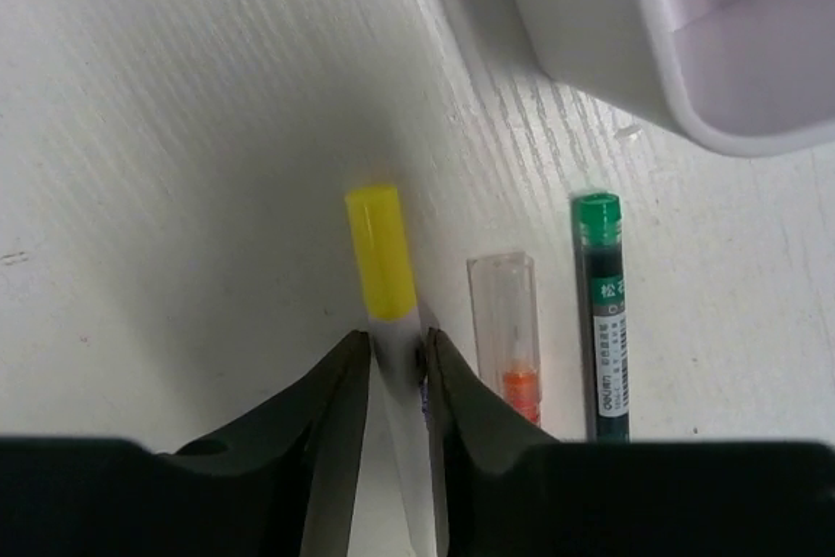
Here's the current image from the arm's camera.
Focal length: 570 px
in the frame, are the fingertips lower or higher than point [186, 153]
lower
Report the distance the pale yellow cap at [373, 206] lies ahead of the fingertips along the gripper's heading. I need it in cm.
about 1.3 cm
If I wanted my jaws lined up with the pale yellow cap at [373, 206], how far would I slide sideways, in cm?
0.5 cm left
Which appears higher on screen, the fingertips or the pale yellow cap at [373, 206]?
the pale yellow cap at [373, 206]
